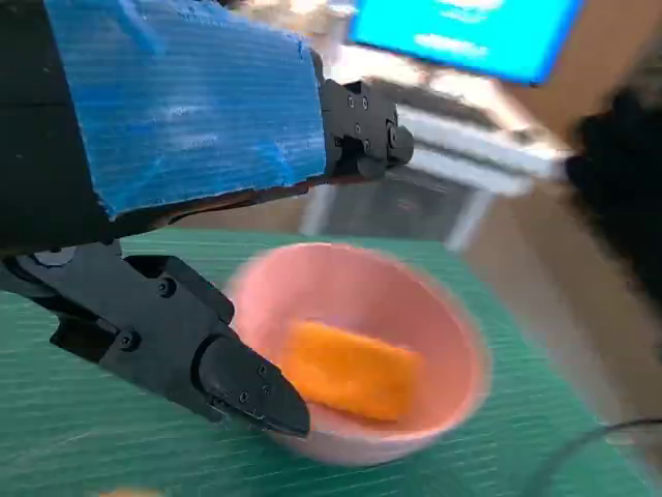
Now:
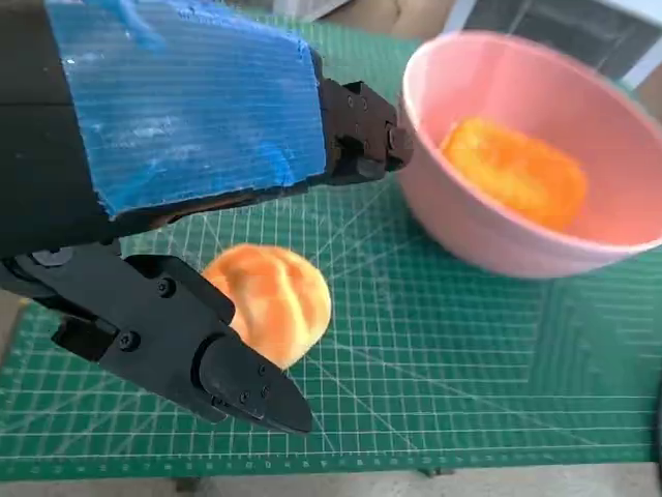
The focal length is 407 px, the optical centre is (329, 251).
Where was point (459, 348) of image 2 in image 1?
out of view
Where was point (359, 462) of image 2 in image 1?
out of view
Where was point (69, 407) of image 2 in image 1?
out of view
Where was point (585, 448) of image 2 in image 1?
out of view
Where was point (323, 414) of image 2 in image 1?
out of view
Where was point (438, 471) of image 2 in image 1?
out of view
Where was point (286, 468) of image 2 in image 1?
out of view
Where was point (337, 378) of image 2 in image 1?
out of view
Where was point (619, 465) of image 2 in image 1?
out of view
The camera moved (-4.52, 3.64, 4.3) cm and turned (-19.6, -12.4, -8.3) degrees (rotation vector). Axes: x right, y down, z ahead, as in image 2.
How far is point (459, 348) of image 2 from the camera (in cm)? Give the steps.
In image 1: out of view, so can't triangulate
Depth ≈ 25.8 cm
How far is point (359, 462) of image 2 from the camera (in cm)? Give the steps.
In image 1: out of view, so can't triangulate
Depth ≈ 21.0 cm
